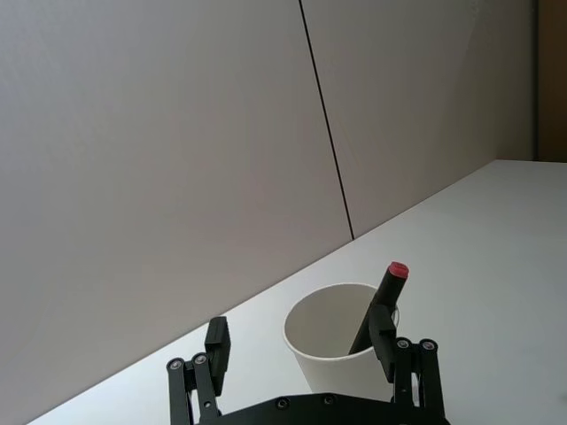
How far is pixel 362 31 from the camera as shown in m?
0.544

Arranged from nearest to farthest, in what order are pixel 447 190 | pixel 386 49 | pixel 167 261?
pixel 167 261 → pixel 386 49 → pixel 447 190

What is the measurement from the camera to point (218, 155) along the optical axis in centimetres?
47.0

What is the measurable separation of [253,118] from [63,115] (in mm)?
227

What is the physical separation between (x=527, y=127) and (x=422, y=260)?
1.767ft

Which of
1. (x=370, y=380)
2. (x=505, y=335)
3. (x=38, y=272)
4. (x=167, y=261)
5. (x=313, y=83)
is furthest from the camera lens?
(x=313, y=83)

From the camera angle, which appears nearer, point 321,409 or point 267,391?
point 321,409

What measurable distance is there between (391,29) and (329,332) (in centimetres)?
49.8

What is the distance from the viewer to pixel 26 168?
1.200 feet

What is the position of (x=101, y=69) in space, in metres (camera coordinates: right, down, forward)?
(-0.204, -0.153, 0.384)

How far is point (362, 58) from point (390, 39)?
6.6 centimetres

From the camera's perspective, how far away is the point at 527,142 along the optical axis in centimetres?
81.6

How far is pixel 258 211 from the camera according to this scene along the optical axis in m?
0.514

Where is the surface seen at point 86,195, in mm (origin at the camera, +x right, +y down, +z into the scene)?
(-229, -14, 399)

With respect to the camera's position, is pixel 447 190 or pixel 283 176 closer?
pixel 283 176

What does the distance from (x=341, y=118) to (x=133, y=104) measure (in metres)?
0.308

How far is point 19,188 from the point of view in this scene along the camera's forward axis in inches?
14.39

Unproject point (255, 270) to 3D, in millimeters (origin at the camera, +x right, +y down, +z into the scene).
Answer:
(-44, 96, 530)

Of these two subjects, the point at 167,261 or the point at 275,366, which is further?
the point at 167,261

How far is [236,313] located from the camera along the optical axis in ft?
1.651

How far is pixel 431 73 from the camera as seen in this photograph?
0.628m

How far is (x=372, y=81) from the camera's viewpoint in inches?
22.49

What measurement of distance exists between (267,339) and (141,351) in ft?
0.576
